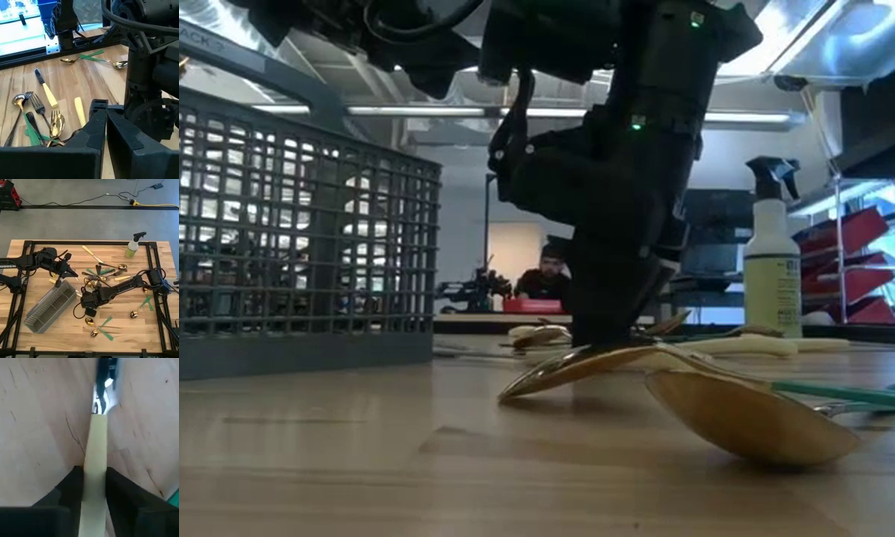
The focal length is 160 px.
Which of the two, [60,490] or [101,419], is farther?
[101,419]

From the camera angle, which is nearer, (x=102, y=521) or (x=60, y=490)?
(x=60, y=490)

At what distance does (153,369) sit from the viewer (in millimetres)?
99

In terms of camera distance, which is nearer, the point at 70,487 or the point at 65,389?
the point at 70,487

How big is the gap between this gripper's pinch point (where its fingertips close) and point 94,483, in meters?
0.02

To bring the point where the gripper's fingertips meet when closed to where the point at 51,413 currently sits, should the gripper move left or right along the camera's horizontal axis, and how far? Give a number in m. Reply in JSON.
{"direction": "left", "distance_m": 0.026}

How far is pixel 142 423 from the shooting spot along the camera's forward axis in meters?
0.10

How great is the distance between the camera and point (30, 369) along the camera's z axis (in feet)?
0.30

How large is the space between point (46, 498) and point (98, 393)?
0.07 meters

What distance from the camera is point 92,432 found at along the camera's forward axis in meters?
0.10

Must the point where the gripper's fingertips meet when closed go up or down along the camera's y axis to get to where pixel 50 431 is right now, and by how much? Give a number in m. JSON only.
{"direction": "up", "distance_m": 0.028}

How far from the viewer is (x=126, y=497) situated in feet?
0.22

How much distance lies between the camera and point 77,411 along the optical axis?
0.10m

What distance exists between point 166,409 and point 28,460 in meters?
0.09

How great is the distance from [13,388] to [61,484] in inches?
2.47

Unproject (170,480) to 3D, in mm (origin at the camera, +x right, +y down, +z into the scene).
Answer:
(52, 22, 108)

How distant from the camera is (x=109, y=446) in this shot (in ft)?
0.33

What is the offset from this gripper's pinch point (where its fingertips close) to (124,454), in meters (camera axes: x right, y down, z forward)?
(0.019, -0.014, -0.007)

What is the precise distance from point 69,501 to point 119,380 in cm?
7.5

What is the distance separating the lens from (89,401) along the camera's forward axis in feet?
0.32

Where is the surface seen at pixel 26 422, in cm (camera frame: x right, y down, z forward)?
(-3.8, -1.5, 9.4)

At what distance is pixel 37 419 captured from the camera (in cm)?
9.5

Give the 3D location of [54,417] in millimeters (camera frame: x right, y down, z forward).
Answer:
(-21, -18, 96)

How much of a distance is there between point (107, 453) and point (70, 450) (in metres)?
0.02

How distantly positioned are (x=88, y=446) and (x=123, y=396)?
37 millimetres
